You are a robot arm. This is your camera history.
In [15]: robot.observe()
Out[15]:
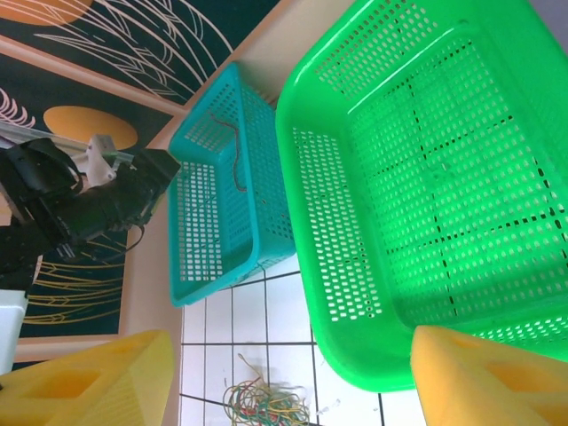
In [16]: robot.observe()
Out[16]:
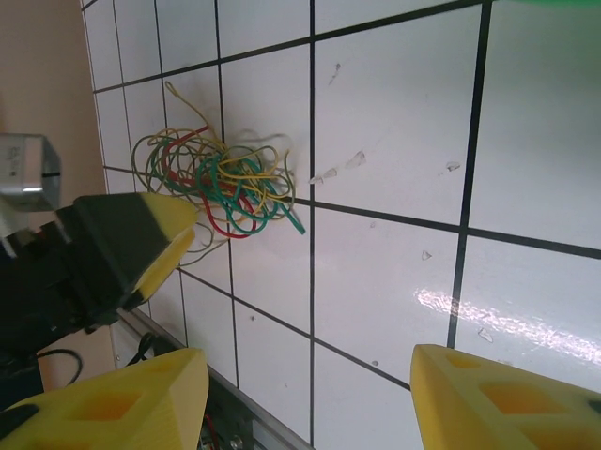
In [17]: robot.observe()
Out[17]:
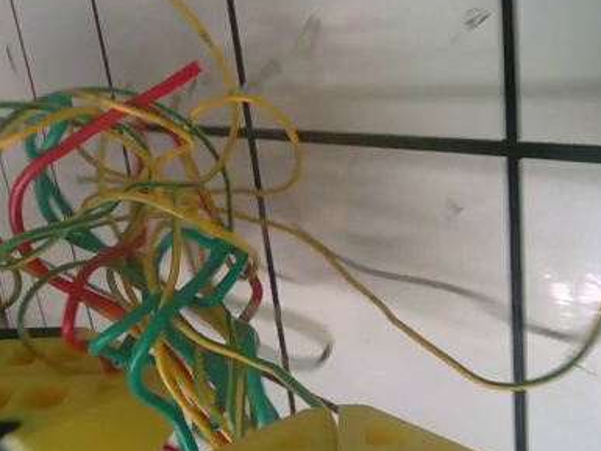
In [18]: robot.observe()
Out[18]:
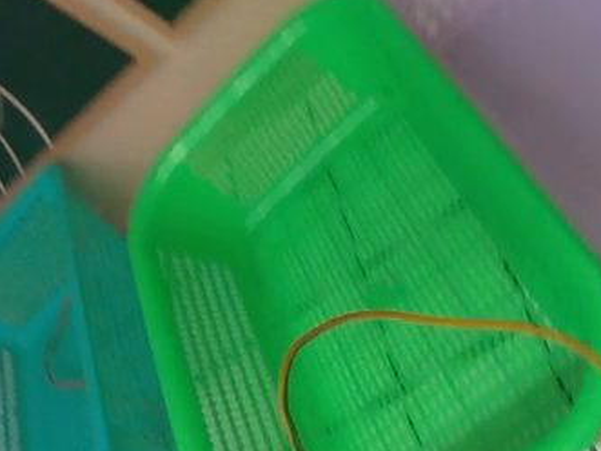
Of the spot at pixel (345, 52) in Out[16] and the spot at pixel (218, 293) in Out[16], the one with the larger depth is the spot at pixel (218, 293) in Out[16].
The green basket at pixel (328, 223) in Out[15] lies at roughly 405 mm from the camera.
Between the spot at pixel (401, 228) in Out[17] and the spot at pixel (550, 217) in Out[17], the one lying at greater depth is the spot at pixel (401, 228) in Out[17].
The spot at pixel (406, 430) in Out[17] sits 82 mm from the camera.
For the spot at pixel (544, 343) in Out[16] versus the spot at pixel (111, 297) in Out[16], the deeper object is the spot at pixel (111, 297) in Out[16].
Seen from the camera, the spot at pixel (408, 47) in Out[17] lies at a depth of 153 mm.
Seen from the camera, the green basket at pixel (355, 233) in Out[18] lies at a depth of 545 mm.
